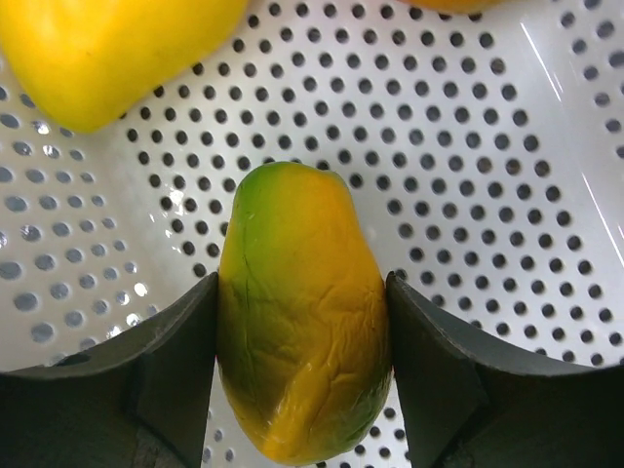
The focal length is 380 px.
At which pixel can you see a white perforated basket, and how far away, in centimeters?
<507, 146>, 17 centimeters

